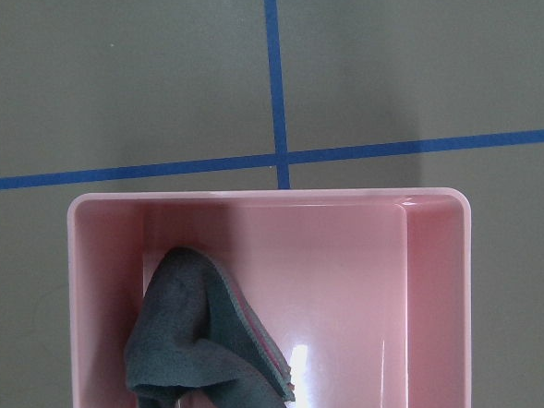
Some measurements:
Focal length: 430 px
- Depth of the pink bin near (437, 292) from the viewer, in inches?
= 12
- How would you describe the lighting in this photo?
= Dim, with some glare
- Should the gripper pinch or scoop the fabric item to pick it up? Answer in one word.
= Pinch
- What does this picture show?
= A crumpled dark grey cloth lies in a pink bin on a grey surface marked with crossing blue lines.
- Of the two, the surface at (132, 247) and the grey cloth near (201, 352), which one is farther back?
= surface at (132, 247)
- How much deeper does the surface at (502, 103) sit in the image than the surface at (84, 294), in inches?
= 3
- What depth does the camera see the surface at (296, 391) at, in inches?
= 14
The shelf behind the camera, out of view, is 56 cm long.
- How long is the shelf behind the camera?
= The shelf is 56 cm long.
